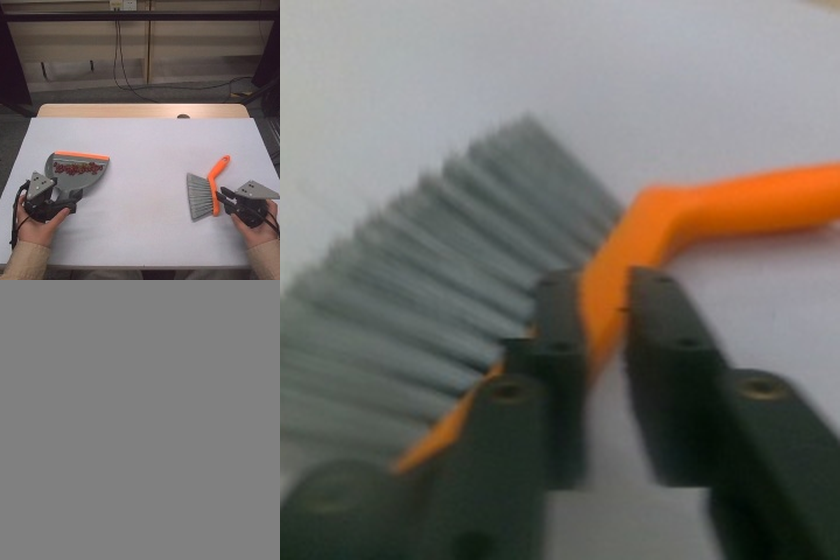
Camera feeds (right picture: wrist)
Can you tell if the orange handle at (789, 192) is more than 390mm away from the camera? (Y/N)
N
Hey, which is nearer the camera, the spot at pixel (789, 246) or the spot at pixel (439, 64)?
The spot at pixel (789, 246)
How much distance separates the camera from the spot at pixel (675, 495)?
117mm
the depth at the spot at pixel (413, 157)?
181mm
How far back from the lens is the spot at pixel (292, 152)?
176mm
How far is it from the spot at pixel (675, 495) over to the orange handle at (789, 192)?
107mm
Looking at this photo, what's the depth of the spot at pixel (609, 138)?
201mm
